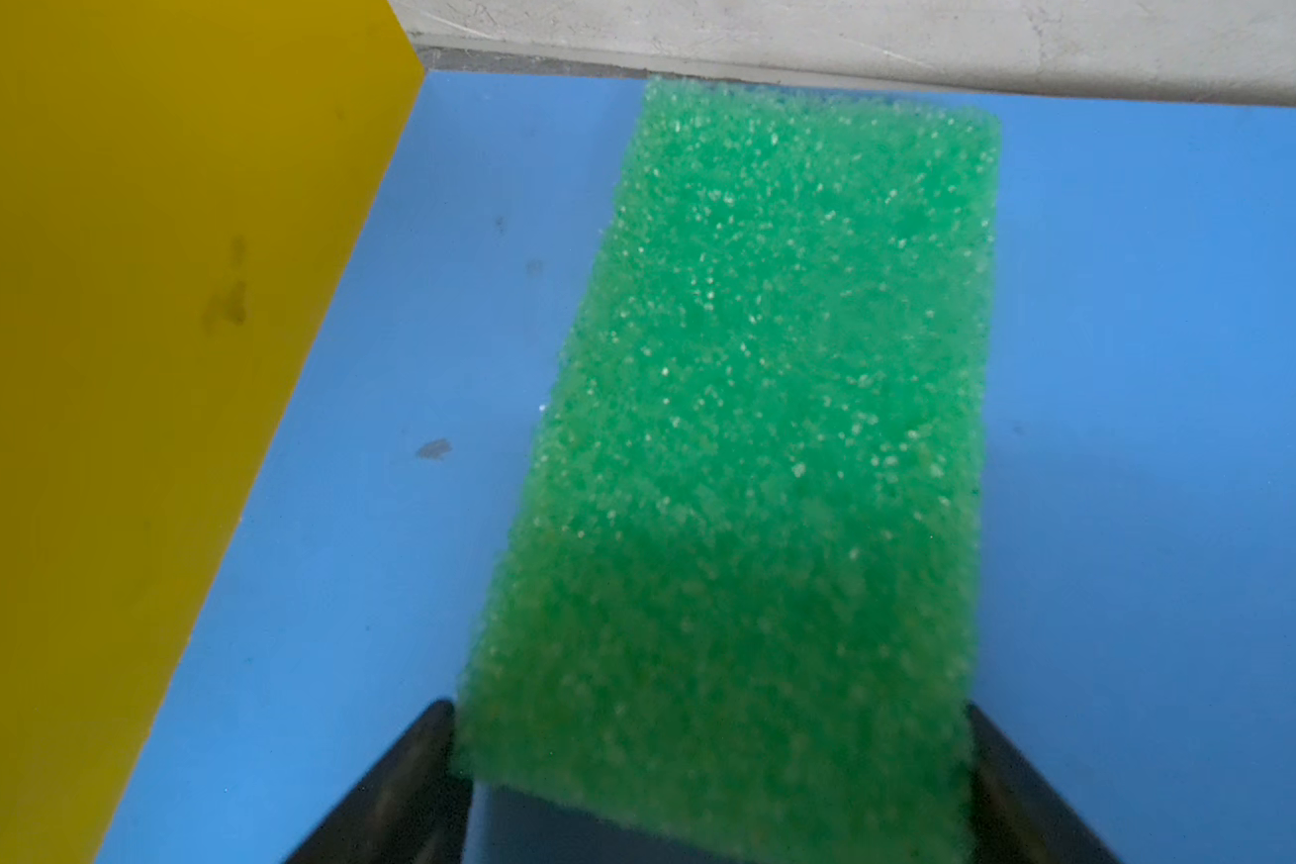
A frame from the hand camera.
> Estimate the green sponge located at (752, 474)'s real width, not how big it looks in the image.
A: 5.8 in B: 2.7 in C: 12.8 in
B
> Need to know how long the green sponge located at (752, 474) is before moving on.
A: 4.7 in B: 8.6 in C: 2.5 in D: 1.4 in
A
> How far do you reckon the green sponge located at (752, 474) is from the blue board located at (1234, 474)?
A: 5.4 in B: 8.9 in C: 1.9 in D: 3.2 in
D
